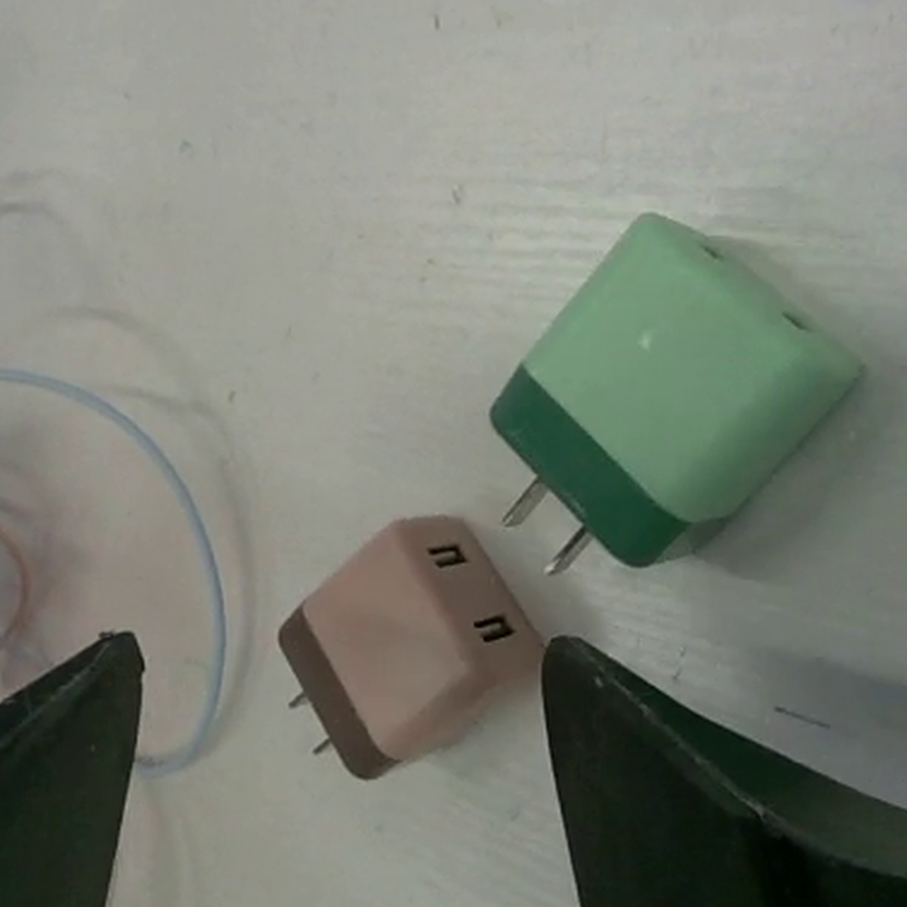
A bar sliding in from the left side of the image would reach which one last, the pink plug @ (402, 638) or the green plug @ (672, 388)? Return JSON. -> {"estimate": "the green plug"}
With pixel x increasing to the right, is the green plug @ (672, 388)'s x-coordinate minus the image centre's x positive or negative? Return JSON. -> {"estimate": "positive"}
Suppose you tipped the photo onto its side so its top edge faced right. Which of the green plug @ (672, 388) or the pink plug @ (402, 638) would sit nearer the right edge? Return JSON. -> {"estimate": "the green plug"}
